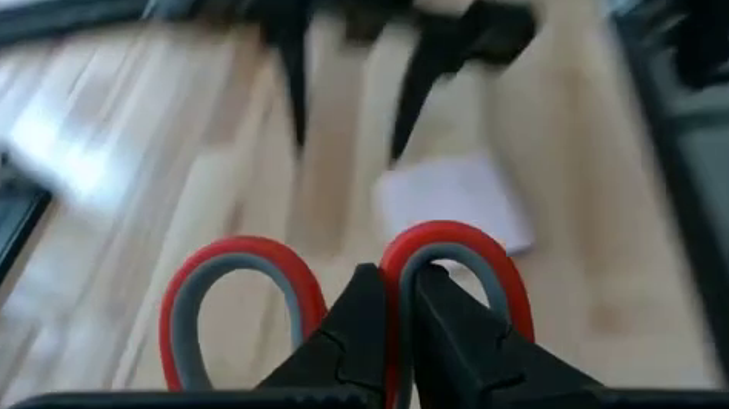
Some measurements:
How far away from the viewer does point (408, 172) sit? ~33.3 cm
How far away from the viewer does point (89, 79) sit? ~51.2 cm
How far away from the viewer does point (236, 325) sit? ~30.2 cm
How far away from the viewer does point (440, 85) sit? ~37.9 cm
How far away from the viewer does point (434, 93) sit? ~37.6 cm
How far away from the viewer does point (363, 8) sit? ~23.6 cm
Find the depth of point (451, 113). ~36.0 cm
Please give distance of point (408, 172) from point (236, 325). ~14.6 cm
